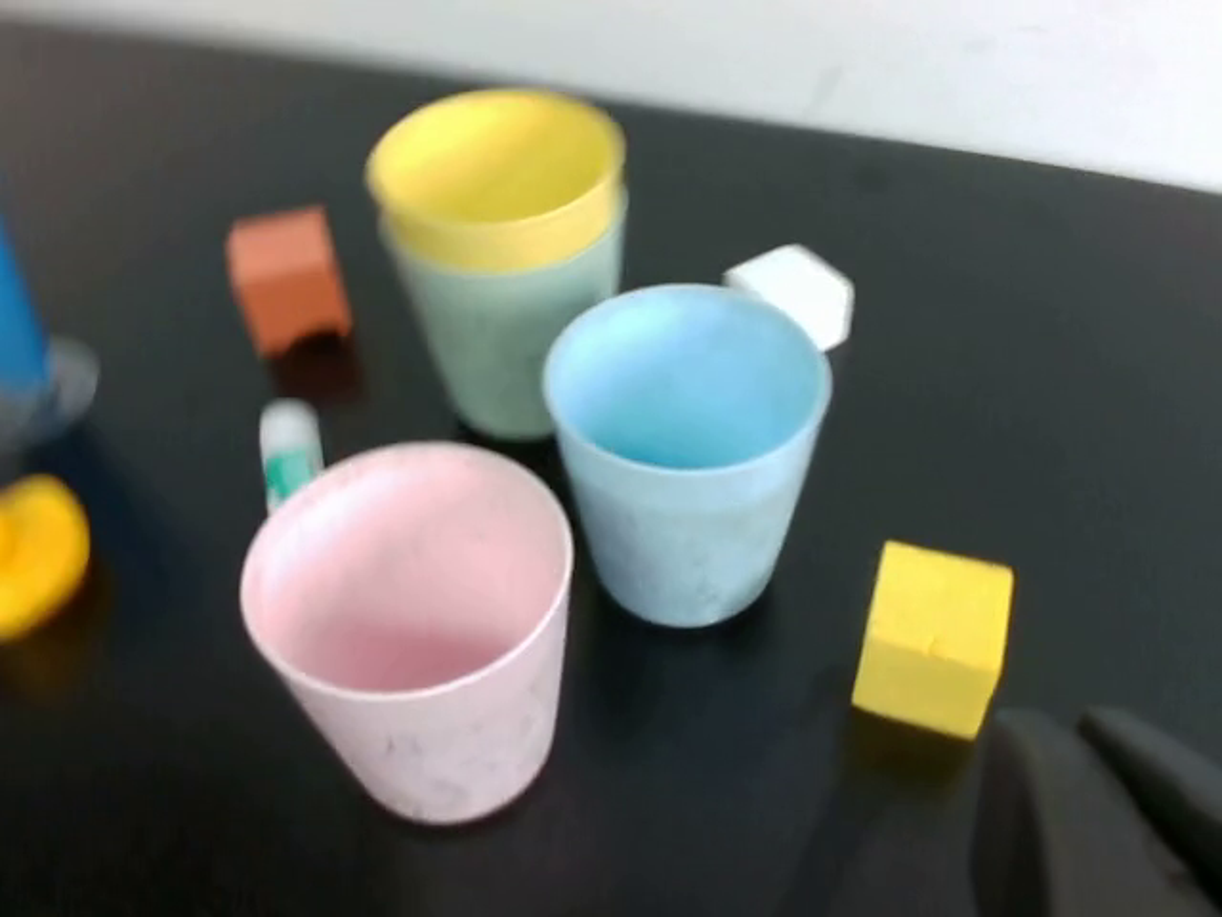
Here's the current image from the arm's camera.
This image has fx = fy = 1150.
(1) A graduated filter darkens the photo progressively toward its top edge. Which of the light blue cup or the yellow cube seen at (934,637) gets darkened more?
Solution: the light blue cup
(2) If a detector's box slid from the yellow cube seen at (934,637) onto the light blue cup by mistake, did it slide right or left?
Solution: left
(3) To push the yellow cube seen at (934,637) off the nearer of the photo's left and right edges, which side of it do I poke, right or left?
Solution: left
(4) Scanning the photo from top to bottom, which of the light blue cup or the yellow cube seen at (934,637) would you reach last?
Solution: the yellow cube
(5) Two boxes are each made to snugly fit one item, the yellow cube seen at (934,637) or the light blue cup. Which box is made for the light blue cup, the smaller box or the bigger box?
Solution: the bigger box
